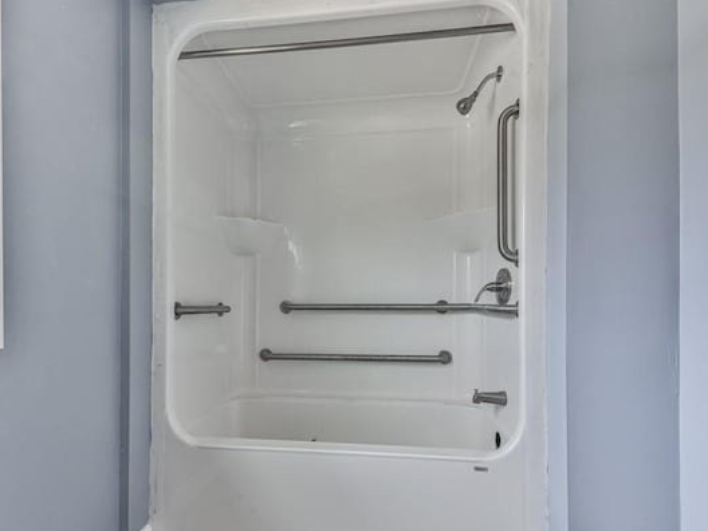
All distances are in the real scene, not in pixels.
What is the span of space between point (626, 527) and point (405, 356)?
121cm

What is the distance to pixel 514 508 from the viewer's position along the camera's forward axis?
1.41m

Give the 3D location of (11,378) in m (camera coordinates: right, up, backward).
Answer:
(-0.79, -0.26, -1.04)

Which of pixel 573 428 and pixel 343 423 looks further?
pixel 343 423

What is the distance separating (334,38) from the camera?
1.79 m

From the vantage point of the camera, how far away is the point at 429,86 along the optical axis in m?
2.28

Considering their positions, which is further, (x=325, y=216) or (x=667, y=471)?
(x=325, y=216)

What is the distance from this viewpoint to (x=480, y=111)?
2182mm

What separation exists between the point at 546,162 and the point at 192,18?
1.27 m

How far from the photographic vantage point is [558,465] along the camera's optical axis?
1343mm

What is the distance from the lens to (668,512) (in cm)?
129

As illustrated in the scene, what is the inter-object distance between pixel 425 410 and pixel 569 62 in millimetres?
1611

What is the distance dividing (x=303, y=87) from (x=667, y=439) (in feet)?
6.60

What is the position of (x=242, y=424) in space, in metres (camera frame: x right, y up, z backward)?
(-0.56, -0.80, -2.30)

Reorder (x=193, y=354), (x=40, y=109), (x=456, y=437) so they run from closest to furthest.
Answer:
(x=40, y=109) < (x=193, y=354) < (x=456, y=437)

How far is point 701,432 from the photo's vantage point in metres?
1.21

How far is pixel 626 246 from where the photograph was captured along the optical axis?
1.31 metres

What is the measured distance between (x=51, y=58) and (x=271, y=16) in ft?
2.26

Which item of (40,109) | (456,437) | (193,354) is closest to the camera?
(40,109)

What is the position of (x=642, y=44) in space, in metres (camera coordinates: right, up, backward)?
(0.81, 0.62, -1.31)

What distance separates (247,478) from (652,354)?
127 centimetres

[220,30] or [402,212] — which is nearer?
[220,30]

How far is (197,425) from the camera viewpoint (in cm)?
183
